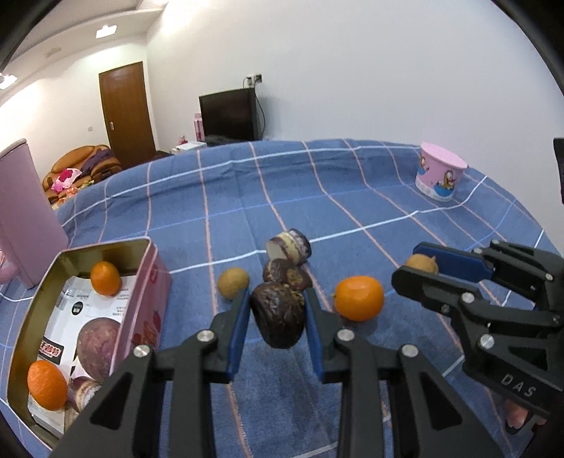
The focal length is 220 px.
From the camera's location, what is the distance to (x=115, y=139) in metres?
2.814

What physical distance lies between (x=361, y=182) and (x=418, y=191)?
0.120 meters

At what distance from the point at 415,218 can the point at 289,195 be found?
0.190m

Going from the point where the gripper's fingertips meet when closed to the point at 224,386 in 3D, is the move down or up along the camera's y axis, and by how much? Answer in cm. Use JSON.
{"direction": "down", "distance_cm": 6.2}

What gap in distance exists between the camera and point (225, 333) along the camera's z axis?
8.1 centimetres

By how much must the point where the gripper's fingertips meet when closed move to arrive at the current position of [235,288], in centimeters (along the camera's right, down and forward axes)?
(-3.2, 0.3, 3.6)

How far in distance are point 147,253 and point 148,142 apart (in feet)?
14.650

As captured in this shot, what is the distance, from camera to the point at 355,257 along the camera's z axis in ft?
0.692

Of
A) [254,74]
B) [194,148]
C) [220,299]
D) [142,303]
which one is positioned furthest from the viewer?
[194,148]

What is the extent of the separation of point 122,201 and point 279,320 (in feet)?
1.086

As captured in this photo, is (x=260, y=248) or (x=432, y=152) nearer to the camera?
(x=260, y=248)

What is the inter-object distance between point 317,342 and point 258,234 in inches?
7.06

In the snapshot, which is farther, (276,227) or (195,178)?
(195,178)

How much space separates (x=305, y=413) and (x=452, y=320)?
0.328ft

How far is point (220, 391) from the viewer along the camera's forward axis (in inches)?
4.47

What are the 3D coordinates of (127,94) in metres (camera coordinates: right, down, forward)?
(-2.722, -2.685, 2.535)

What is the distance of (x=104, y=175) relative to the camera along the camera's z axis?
7.161ft

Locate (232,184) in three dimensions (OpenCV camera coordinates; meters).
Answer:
(-0.065, -0.085, 0.310)

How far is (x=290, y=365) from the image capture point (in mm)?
129

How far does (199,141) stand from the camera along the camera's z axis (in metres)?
2.064

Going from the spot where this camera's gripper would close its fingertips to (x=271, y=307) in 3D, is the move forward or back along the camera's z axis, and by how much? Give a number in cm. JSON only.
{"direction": "back", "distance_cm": 3.2}

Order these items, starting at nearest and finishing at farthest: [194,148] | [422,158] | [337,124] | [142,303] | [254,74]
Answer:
[142,303], [422,158], [337,124], [254,74], [194,148]

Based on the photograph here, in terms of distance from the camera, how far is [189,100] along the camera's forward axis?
209.0cm

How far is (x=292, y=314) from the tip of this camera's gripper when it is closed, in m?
0.033

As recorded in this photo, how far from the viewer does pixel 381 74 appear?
0.727 metres

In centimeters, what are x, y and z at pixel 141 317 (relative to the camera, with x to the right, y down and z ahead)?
(-9.5, 5.4, 12.4)

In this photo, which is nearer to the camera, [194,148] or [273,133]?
[273,133]
